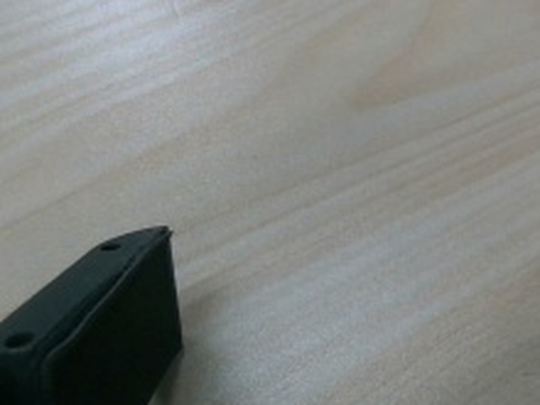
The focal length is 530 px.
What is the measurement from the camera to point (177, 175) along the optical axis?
0.124 metres

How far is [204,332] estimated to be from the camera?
106 millimetres

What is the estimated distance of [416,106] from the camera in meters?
0.125

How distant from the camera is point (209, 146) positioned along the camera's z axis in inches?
5.01

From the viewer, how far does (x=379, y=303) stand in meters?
0.103

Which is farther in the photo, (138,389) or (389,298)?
(389,298)

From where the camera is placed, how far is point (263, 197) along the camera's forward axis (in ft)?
0.389

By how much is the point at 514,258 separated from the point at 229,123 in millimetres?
71

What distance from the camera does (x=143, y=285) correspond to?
0.266 feet

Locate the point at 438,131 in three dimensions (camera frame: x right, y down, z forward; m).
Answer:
(0.039, -0.017, 0.121)

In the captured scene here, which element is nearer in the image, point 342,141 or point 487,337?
point 487,337

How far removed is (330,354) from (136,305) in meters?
0.039

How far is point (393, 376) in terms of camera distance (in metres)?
0.095

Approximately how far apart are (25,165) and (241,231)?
53 mm

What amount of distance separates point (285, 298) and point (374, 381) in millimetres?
24

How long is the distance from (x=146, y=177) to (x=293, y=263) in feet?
0.130

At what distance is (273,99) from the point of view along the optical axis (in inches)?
5.18

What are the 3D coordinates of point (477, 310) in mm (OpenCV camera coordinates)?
(41, 21, 99)

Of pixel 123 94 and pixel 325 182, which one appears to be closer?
pixel 325 182

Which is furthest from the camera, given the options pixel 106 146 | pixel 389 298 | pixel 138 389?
pixel 106 146

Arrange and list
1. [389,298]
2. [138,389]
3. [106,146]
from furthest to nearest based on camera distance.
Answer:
[106,146] > [389,298] > [138,389]

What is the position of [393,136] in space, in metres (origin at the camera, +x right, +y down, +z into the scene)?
(0.029, -0.015, 0.122)

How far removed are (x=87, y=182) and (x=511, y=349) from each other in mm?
97
